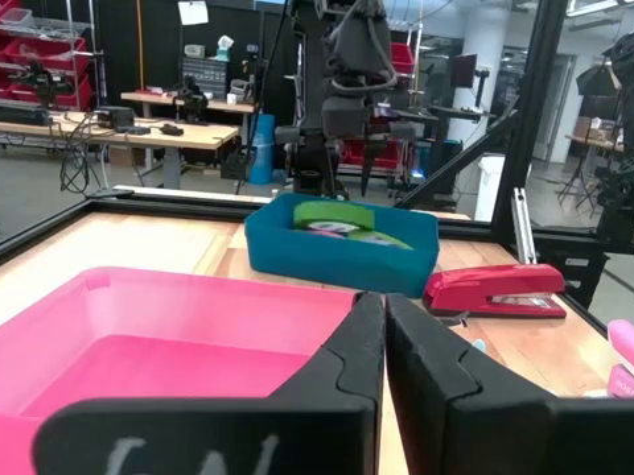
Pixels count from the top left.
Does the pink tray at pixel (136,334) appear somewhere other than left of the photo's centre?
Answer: No
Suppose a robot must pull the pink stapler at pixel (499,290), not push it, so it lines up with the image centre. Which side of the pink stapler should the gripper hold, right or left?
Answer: Left
